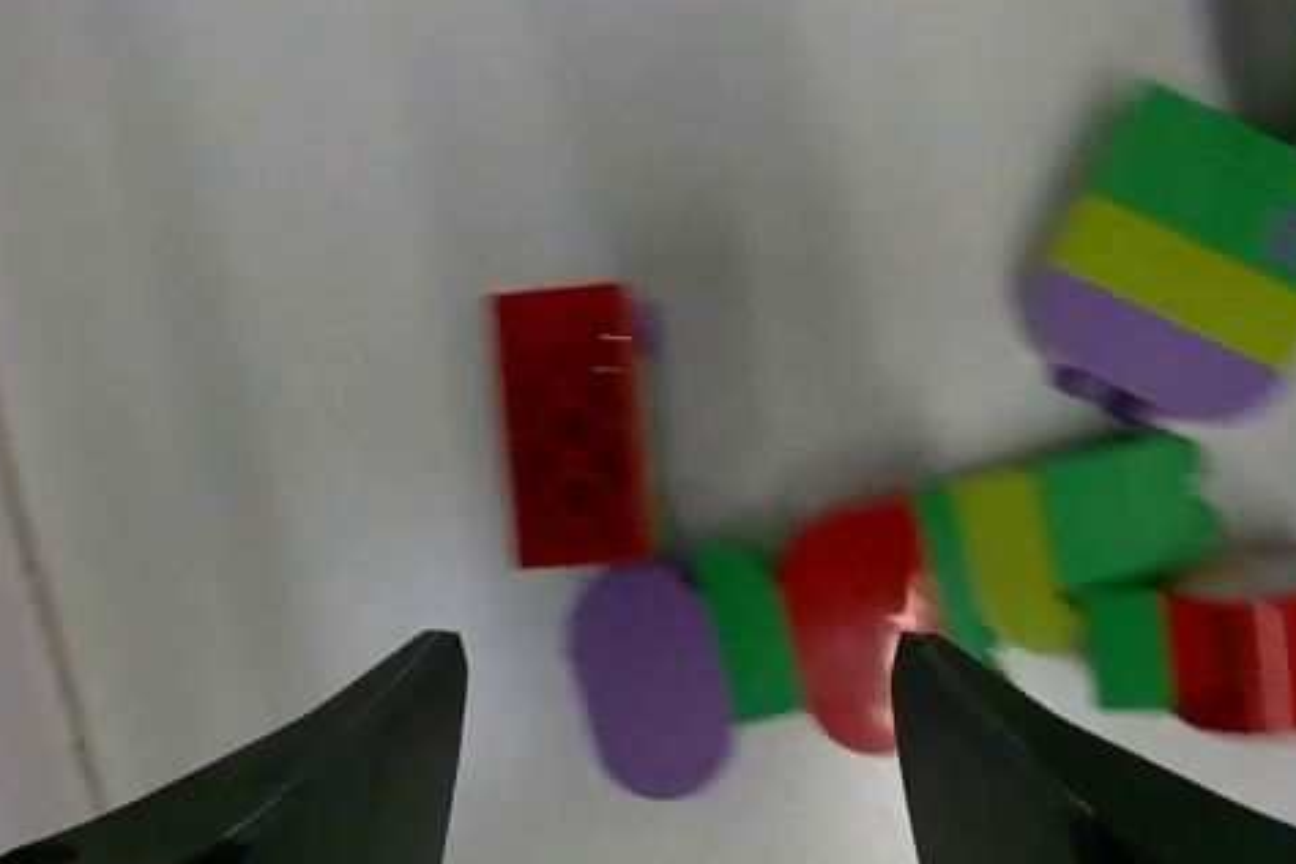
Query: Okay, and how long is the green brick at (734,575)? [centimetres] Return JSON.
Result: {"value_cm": 4.6}
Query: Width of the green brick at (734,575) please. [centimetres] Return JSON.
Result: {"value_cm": 1.7}
